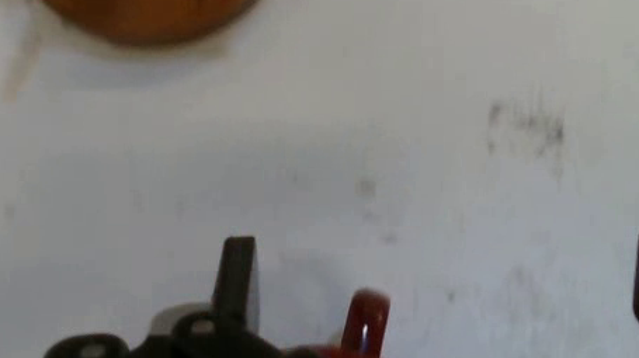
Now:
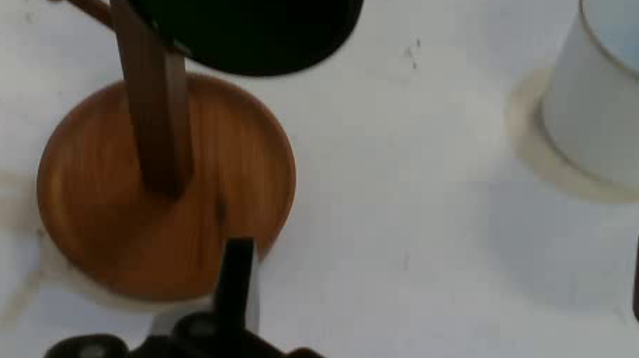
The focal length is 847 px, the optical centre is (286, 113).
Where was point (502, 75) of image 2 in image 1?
out of view
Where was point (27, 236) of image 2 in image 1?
[14, 1]
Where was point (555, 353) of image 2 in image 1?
[599, 28]
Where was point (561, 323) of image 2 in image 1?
out of view
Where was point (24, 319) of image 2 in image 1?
[28, 84]
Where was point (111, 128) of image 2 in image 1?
out of view
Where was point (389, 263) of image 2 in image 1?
out of view
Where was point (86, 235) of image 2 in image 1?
out of view
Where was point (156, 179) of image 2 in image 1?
out of view
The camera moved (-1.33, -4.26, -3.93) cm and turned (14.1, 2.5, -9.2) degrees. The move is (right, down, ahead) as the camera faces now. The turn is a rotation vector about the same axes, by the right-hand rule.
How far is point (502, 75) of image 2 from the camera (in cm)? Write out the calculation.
Match in image 1: out of view, so can't triangulate
Depth ≈ 56.5 cm
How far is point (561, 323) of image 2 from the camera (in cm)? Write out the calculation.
Match in image 1: out of view, so can't triangulate
Depth ≈ 46.0 cm
